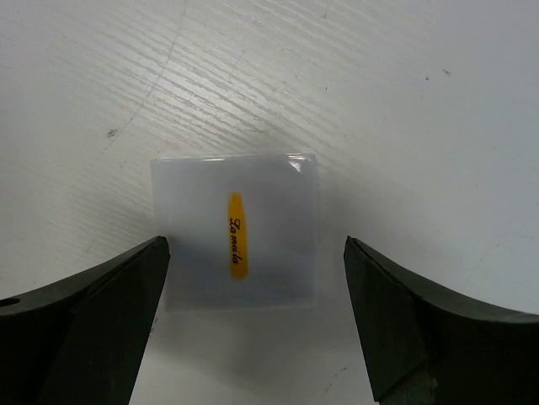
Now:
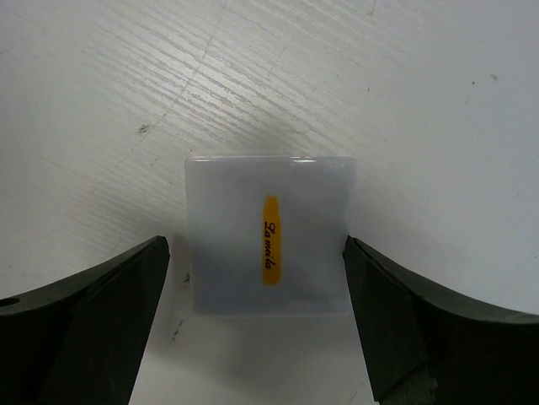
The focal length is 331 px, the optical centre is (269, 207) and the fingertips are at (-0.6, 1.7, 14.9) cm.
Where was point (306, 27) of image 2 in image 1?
[264, 31]
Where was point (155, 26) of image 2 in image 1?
[119, 35]
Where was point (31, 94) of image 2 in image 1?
[3, 103]
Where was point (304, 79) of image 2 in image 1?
[264, 81]
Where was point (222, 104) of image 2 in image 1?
[186, 106]
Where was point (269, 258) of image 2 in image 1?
[236, 254]
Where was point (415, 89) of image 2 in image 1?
[372, 87]
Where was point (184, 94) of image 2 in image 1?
[150, 99]
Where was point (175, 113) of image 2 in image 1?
[142, 117]
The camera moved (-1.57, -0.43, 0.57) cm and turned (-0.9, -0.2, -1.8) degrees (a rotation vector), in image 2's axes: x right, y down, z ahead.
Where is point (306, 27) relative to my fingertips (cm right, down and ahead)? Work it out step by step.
Match in image 1: (264, 31)
Lens distortion: small
Without the rotation = (264, 31) rotated by (0.9, 0.2, 1.8) degrees = (271, 24)
Parallax in x = 271 − 306 = -35 px
Pixels from centre = 271 − 269 = 2 px
Depth = (focal length × move right − pixels from centre × move ahead) / parallax = (331 × (-1.57) − 2 × 0.57) / (-35) = (-519.67 − 1.14) / (-35) = -520.81 / (-35) = 14.9 cm
Right of the camera = (x − centre x) × depth / focal length = (306 − 269) × 14.9 / 331 = 1.7 cm
Down from the camera = (y − centre y) × depth / focal length = (27 − 207) × 14.9 / 331 = -8.1 cm
Offset = (right, down, depth) − fingertips = (1.7, -8.1, 14.9) − (-0.6, 1.7, 14.9) = (2.3, -9.8, 0.0) cm
Is that point where the fingertips would close? no
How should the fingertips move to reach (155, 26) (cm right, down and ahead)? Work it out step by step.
Match in image 1: (119, 35)
Lens distortion: small
Without the rotation = (119, 35) rotated by (0.9, 0.2, 1.8) degrees = (125, 24)
Parallax in x = 125 − 155 = -30 px
Pixels from centre = 125 − 269 = -144 px
Depth = (focal length × move right − pixels from centre × move ahead) / parallax = (331 × (-1.57) − (-144) × 0.57) / (-30) = (-519.67 − (-82.08)) / (-30) = -437.59 / (-30) = 14.6 cm
Right of the camera = (x − centre x) × depth / focal length = (155 − 269) × 14.6 / 331 = -5.0 cm
Down from the camera = (y − centre y) × depth / focal length = (26 − 207) × 14.6 / 331 = -8.0 cm
Offset = (right, down, depth) − fingertips = (-5.0, -8.0, 14.6) − (-0.6, 1.7, 14.9) = (-4.4, -9.7, -0.3) cm
Is that point where the fingertips would close? no
